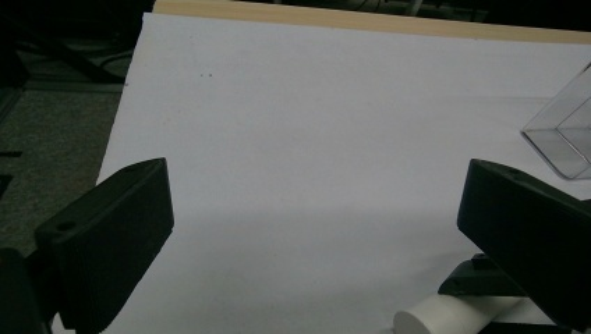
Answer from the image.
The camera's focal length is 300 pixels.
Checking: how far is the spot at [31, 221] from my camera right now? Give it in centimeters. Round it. ~79 cm
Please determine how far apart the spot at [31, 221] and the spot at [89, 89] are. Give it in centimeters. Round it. ~56 cm
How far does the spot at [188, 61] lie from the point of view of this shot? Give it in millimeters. ~266 mm
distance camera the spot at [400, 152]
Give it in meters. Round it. ~0.24 m
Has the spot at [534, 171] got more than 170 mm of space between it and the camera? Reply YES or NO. YES
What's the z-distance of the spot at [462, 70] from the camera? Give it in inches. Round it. ~13 in
